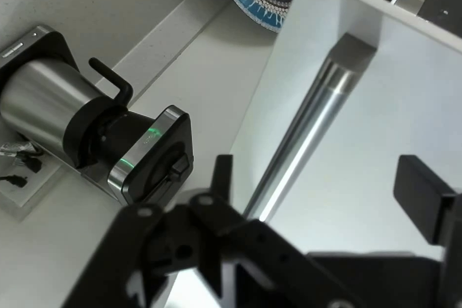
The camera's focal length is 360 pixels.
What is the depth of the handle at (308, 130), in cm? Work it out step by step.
True size ≈ 1.4 cm
Opposite edges: (293, 120), (320, 138)
Size in the image = √((320 - 293)² + (138 - 120)²) = 32 px
Distance from the camera = focal length · true size / size in the image = 360 · 1.4 / 32 = 15.7 cm
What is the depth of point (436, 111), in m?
0.15
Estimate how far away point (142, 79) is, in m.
0.94
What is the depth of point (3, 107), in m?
0.63
